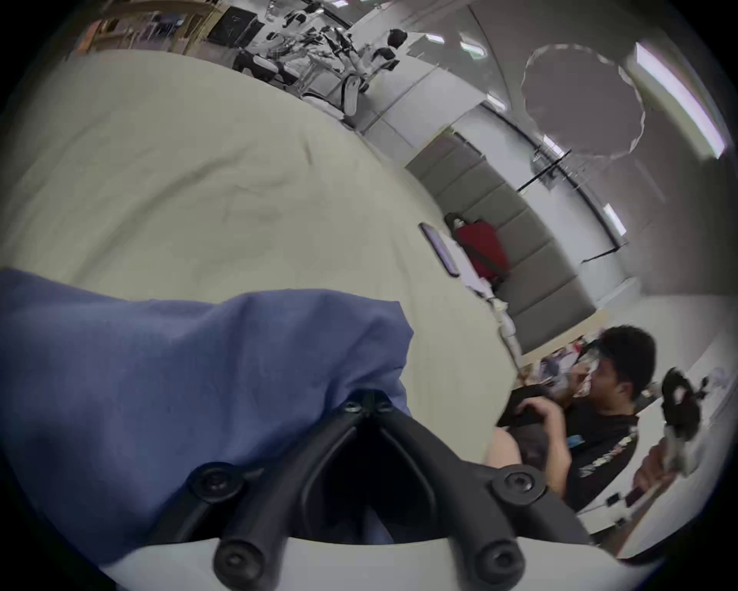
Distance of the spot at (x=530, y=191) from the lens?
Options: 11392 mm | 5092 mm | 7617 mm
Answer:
5092 mm
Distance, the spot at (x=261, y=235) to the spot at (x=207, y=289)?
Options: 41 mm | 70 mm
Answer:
70 mm
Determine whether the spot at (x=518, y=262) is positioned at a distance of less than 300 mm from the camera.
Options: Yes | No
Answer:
No
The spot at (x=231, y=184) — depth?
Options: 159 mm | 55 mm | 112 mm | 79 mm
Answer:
159 mm
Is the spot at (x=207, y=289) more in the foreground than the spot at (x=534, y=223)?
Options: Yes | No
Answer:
Yes
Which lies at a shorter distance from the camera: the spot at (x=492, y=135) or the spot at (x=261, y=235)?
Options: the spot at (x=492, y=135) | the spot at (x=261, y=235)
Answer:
the spot at (x=261, y=235)
